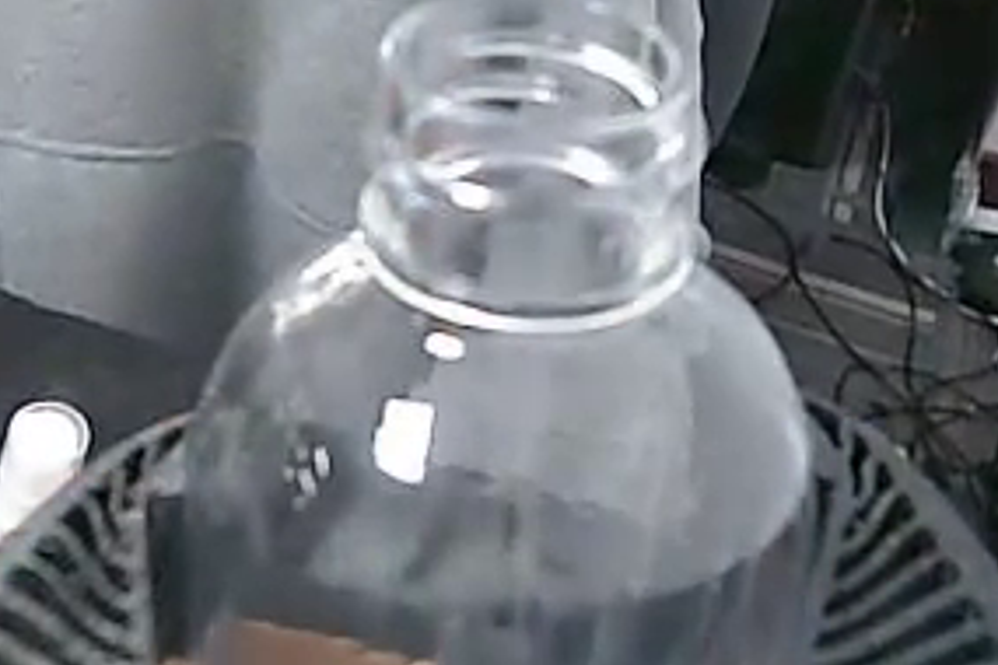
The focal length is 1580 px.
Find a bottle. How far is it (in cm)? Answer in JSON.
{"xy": [499, 484], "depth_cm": 10.9}
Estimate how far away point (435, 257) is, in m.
0.11
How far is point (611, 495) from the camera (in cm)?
10.9
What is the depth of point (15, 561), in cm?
10.7
